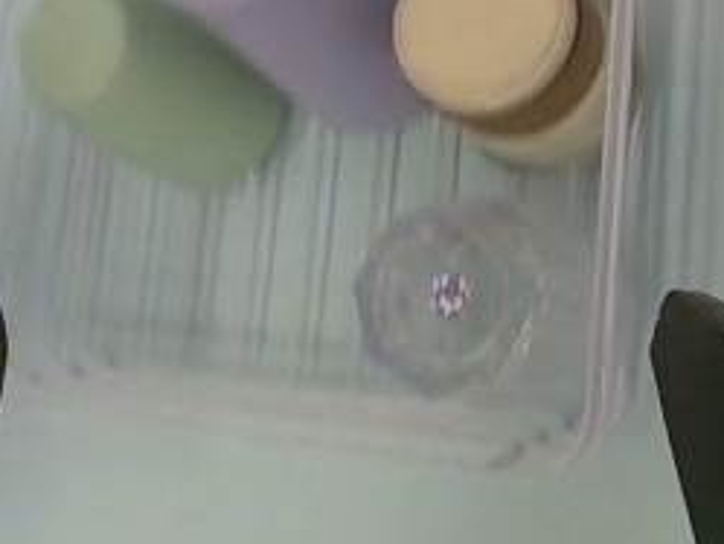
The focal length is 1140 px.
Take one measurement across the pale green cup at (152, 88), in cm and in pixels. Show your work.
Real size ~ 11.9 cm
Endpoints: (39, 6), (256, 163)
Size in the image = sqrt((256 - 39)**2 + (163 - 6)**2) = 268 px
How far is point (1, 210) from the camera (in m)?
0.616
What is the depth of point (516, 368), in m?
0.362
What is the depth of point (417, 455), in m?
0.477
